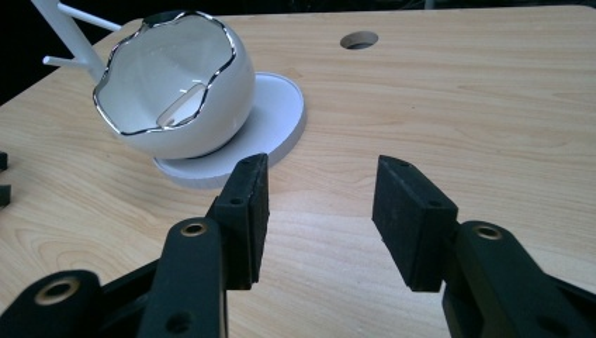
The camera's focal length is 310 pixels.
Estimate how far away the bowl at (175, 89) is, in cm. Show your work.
Actual size ≈ 13.8 cm
Edge pixels: (113, 52), (245, 118)
Size in pixels = √((245 − 113)² + (118 − 52)²) = 148 px
Depth = focal length × actual size ÷ size in pixels = 310 × 13.8 ÷ 148 = 28.9 cm
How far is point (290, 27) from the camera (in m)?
0.471
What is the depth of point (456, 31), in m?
0.367
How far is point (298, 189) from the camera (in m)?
0.256
